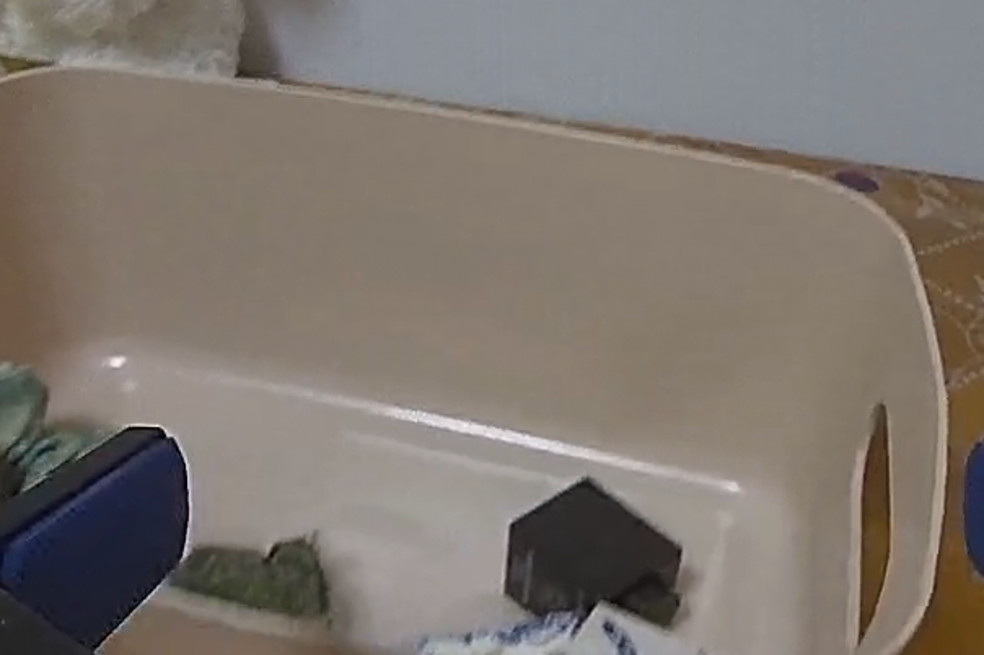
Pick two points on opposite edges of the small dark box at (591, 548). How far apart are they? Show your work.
Real size ~ 4.8 cm
Edges: (509, 542), (680, 555)
Size in the image = sqrt((680 - 509)**2 + (555 - 542)**2) = 171 px
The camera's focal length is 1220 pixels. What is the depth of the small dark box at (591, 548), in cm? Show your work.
Distance from the camera = focal length * real size / size in the image = 1220 * 4.8 / 171 = 34.2 cm
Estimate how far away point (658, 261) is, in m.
0.378
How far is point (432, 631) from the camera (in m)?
0.334
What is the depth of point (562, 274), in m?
0.385
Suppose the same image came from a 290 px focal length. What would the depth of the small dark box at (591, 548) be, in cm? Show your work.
Distance from the camera = focal length * real size / size in the image = 290 * 4.8 / 171 = 8.1 cm
